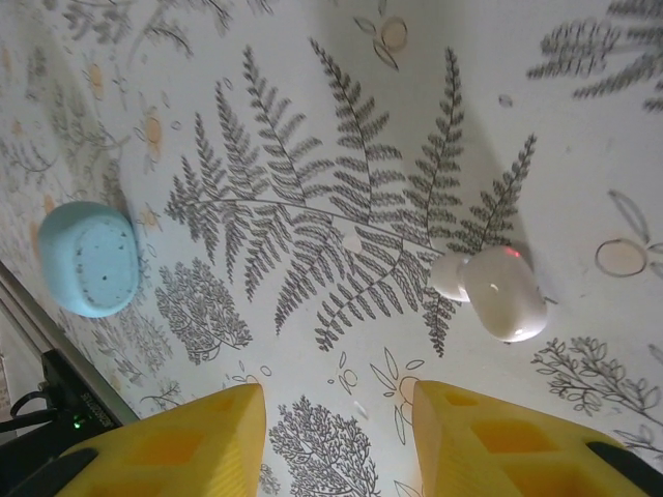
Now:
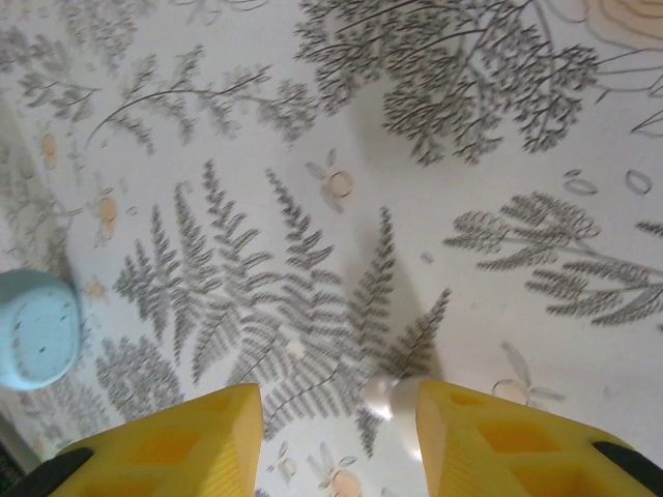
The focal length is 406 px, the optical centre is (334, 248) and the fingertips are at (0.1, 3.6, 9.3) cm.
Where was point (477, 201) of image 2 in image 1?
[572, 6]
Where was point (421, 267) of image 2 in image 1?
[497, 114]
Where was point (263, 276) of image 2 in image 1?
[313, 167]
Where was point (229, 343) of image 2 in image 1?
[280, 249]
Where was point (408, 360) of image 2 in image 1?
[484, 234]
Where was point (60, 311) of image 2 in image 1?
[118, 240]
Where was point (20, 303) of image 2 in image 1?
[79, 230]
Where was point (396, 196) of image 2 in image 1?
[464, 29]
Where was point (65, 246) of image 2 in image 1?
[119, 179]
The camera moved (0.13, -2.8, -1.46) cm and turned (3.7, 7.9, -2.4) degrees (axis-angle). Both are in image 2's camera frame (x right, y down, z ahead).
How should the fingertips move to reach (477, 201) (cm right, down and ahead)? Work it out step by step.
In image 1: (572, 6)
Lens distortion: small
Without the rotation = (572, 6) rotated by (-3.7, -7.9, 2.4) degrees = (504, 63)
Shift in y = 63 - 201 = -138 px
Pixels from centre = 63 - 248 = -185 px
Depth = (focal length * move down - pixels from centre * move ahead) / shift = (406 * (-2.8) - (-185) * (-1.46)) / (-138) = (-1136.8 - 270.1) / (-138) = -1406.9 / (-138) = 10.2 cm
Right of the camera = (x - centre x) * depth / focal length = (477 - 334) * 10.2 / 406 = 3.6 cm
Down from the camera = (y - centre y) * depth / focal length = (201 - 248) * 10.2 / 406 = -1.2 cm
From the fingertips = (right, down, depth) - fingertips = (3.6, -1.2, 10.2) - (0.1, 3.6, 9.3) = (3.5, -4.8, 0.9) cm
Between the fingers? no
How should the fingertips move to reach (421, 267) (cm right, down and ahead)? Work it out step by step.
In image 1: (497, 114)
Lens distortion: small
Without the rotation = (497, 114) rotated by (-3.7, -7.9, 2.4) degrees = (437, 153)
Shift in y = 153 - 267 = -114 px
Pixels from centre = 153 - 248 = -95 px
Depth = (focal length * move down - pixels from centre * move ahead) / shift = (406 * (-2.8) - (-95) * (-1.46)) / (-114) = (-1136.8 - 138.7) / (-114) = -1275.5 / (-114) = 11.2 cm
Right of the camera = (x - centre x) * depth / focal length = (421 - 334) * 11.2 / 406 = 2.4 cm
Down from the camera = (y - centre y) * depth / focal length = (267 - 248) * 11.2 / 406 = 0.5 cm
From the fingertips = (right, down, depth) - fingertips = (2.4, 0.5, 11.2) - (0.1, 3.6, 9.3) = (2.3, -3.1, 1.9) cm
Between the fingers? no
